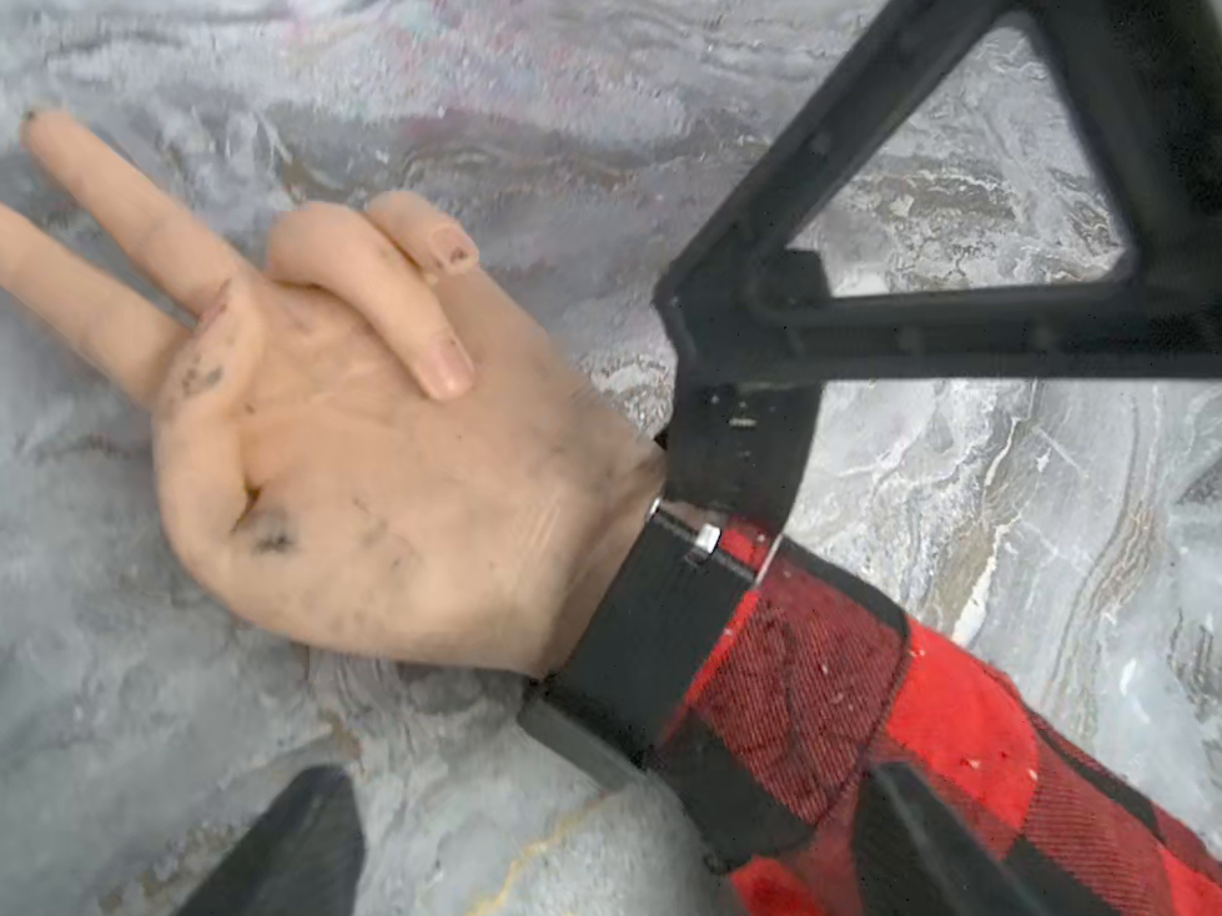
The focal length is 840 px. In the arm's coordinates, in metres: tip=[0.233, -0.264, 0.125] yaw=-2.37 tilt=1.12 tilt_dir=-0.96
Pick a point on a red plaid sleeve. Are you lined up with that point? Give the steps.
Red plaid sleeve: pixel (833, 684)
Where the gripper would land if it went straight down: (454, 900)
Error right in the picture ≈ 0.057 m
Error up in the picture ≈ 0.028 m
Picture right, in the arm's axes = (cos(yaw), sin(yaw)) = (cos(-2.37), sin(-2.37)) = (-0.717, -0.697)
Picture up, in the arm's axes = (-sin(yaw), cos(yaw)) = (0.697, -0.717)
Move = error right × picture right + error up × picture up = 0.057 × (-0.717, -0.697) + 0.028 × (0.697, -0.717) = (-0.021, -0.060) m
New position = tip + move = (0.233, -0.264) + (-0.021, -0.060) = (0.212, -0.324) m
Length of the move = √((-0.021)² + (-0.060)²) = 0.064 m
Lined up (within 0.02 m)? 0.064 ≥ 0.02, so no
